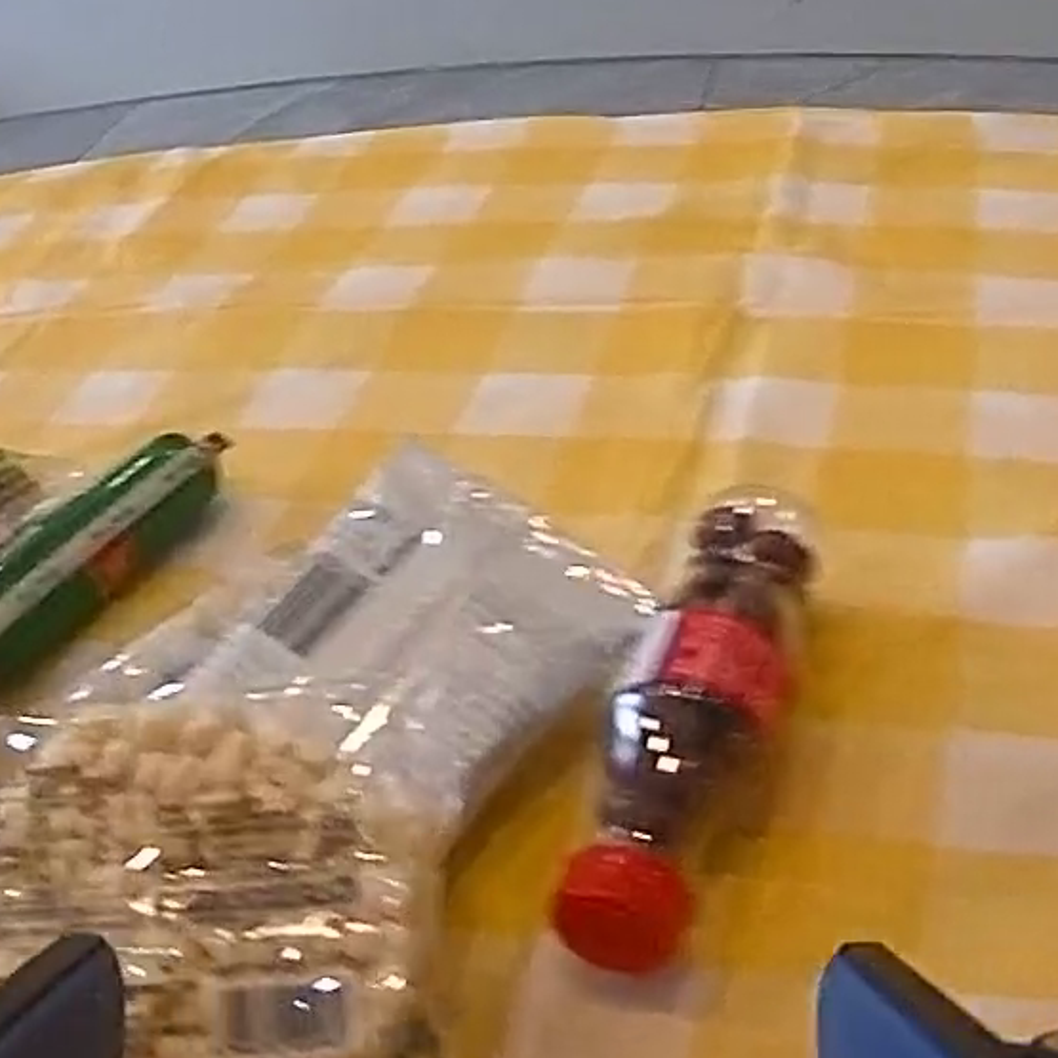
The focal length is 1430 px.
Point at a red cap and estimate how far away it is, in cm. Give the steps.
Location: (618, 908)
Edge pixels: (559, 886), (687, 929)
Span in the image = sqrt((687 - 559)^2 + (929 - 886)^2) = 135 px
Physical span ≈ 2.1 cm
Distance from the camera = focal length * physical span / span in the image = 1430 * 2.1 / 135 = 22.2 cm
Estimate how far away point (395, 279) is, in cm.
41.1
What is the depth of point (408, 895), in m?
0.206
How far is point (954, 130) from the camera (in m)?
0.427
